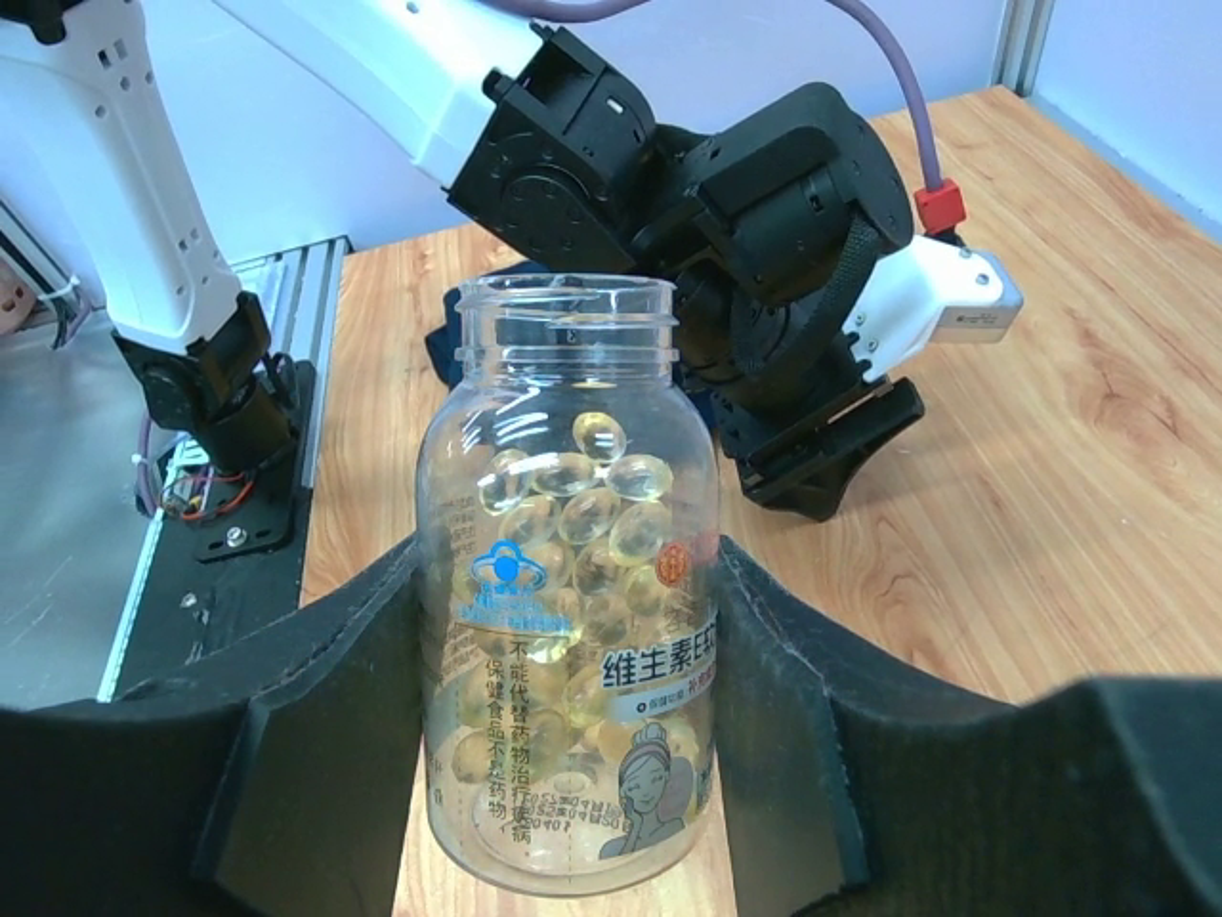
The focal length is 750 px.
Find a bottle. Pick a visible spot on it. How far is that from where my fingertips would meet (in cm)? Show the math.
Where the fingertips would meet: at (573, 552), depth ≈ 14.9 cm
Bottle: at (566, 472), depth ≈ 10.2 cm
Forward = object depth - fingertip depth = 10.2 - 14.9 = -4.7 cm
Right of the fingertips ≈ 0.1 cm
Down from the fingertips ≈ -1.7 cm
Distance = sqrt(forward^2 + right^2 + down^2) = sqrt((-4.7)^2 + 0.1^2 + (-1.7)^2) = 5.0 cm
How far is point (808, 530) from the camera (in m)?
0.455
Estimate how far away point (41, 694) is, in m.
0.473
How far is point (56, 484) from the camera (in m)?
0.609
